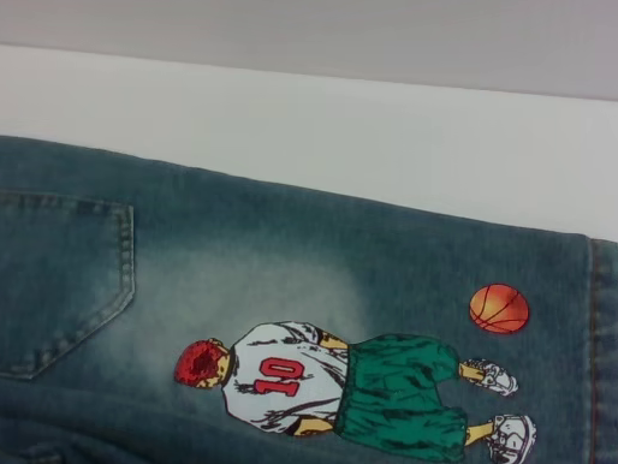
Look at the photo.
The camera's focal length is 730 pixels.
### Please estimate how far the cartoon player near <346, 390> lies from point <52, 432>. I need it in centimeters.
13.3 cm

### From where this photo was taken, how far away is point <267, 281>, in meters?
0.376 m

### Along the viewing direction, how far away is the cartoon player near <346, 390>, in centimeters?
33.4 cm

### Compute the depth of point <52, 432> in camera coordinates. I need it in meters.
0.321 m

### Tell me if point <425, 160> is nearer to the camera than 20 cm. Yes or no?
no

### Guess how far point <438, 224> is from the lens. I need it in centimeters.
38.7 cm

